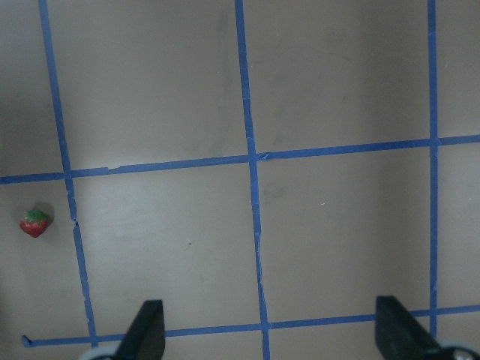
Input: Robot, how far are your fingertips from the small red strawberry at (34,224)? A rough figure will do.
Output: Approximately 39 cm
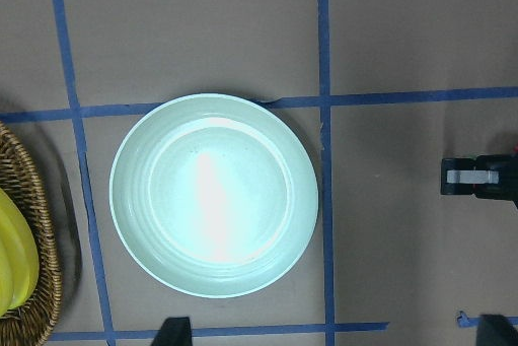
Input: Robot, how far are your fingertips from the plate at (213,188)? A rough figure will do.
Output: Approximately 32 cm
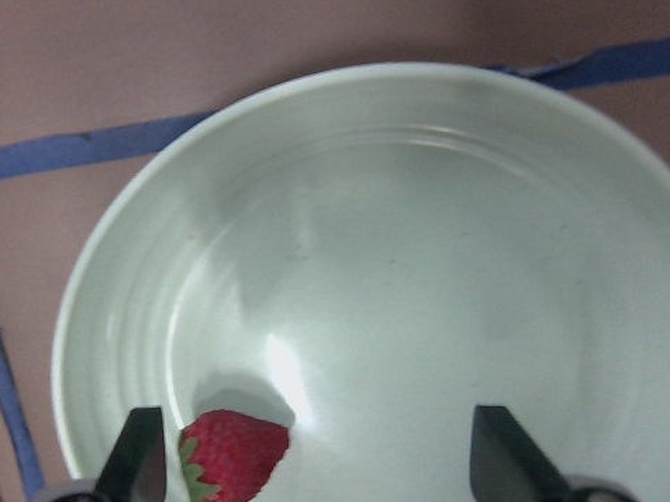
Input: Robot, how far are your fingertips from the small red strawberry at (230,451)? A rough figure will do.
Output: Approximately 5 cm
